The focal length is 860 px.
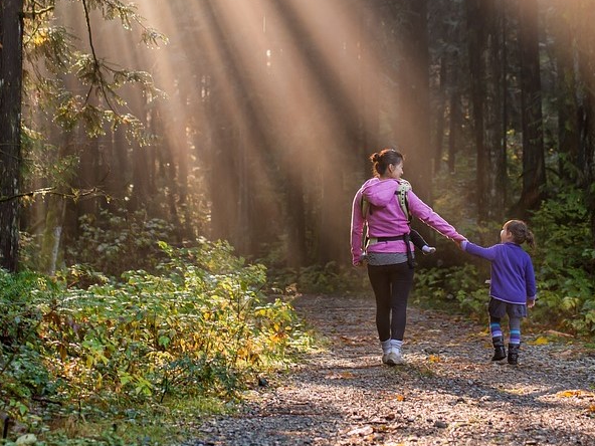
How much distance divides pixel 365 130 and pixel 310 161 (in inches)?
106

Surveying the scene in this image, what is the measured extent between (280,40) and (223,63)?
2.18m

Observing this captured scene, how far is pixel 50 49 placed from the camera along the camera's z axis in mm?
14699

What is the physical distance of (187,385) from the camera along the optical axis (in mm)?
7590

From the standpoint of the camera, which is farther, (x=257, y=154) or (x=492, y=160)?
(x=257, y=154)

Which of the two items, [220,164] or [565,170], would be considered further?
[220,164]

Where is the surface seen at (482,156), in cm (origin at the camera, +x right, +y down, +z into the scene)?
(498, -180, 2284)

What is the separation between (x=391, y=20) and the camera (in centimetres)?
3043

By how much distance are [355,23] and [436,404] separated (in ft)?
75.9

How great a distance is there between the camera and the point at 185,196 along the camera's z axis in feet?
121

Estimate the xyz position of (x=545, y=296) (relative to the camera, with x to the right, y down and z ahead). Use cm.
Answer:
(386, 115, 1320)

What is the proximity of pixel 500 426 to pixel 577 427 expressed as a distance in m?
0.55

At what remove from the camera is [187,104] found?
33.8 m

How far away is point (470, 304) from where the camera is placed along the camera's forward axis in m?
16.3

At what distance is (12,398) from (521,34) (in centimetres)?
2060

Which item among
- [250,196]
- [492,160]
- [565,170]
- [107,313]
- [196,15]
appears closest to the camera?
[107,313]

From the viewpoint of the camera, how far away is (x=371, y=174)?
26684mm

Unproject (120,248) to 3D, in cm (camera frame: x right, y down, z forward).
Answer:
(-498, 72, 2437)

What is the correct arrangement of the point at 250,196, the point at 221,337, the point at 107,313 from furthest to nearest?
the point at 250,196 > the point at 221,337 > the point at 107,313

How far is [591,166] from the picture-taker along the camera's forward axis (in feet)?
47.2

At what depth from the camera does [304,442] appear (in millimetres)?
5916

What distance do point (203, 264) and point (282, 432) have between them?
31.0ft

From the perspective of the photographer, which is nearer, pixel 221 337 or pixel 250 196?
pixel 221 337
